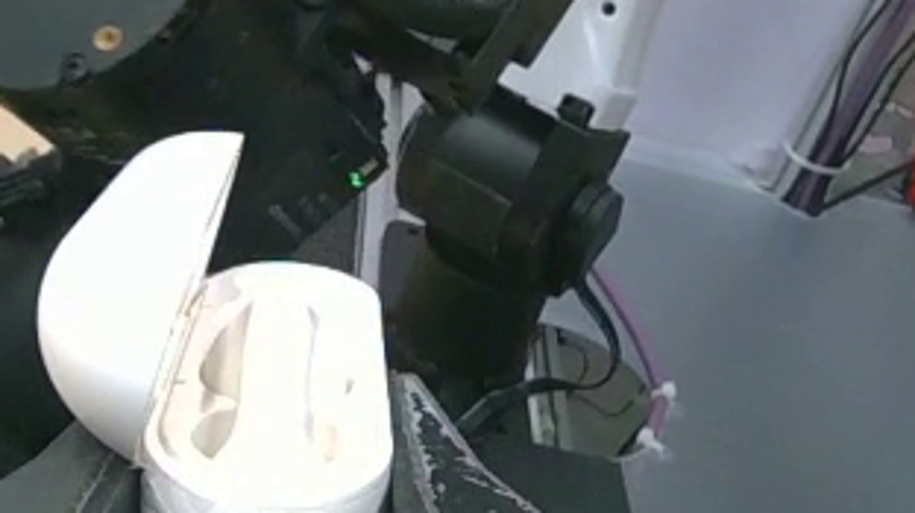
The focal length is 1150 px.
To centre the lid by extending the frame, which side should I extend, left or right? left
For someone standing behind the camera and looking the same way, is the charging case seen at (259, 482) to their right or left? left
Which way should the lid slide to get closer to the centre of the photo, left or right? right
Does hugging the right side of the frame give more or less clearance from the charging case seen at (259, 482) than hugging the left side? more
